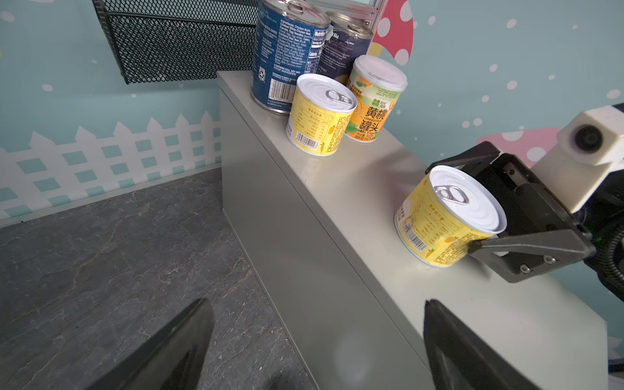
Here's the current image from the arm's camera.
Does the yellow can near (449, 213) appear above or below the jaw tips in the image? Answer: above
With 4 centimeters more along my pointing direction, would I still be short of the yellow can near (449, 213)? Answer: yes
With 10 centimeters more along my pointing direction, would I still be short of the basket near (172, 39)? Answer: yes
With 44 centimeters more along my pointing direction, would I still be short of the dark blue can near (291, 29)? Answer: no
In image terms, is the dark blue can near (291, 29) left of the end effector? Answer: yes
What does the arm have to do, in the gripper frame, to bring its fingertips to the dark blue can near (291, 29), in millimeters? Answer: left by 23 millimeters, up by 126 millimeters, forward by 221 millimeters
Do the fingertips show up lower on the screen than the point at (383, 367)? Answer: no
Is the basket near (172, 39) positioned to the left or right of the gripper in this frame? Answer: left
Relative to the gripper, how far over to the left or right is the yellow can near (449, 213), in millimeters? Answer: right by 111 millimeters
